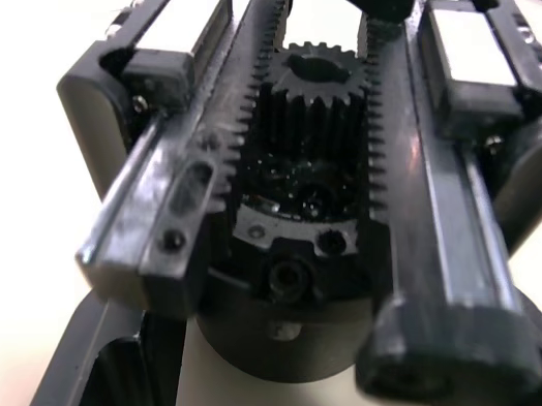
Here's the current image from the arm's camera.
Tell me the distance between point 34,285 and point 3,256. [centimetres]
1.3

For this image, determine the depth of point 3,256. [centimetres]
10.0

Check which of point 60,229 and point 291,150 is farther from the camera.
point 60,229

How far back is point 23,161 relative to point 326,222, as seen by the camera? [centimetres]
5.5

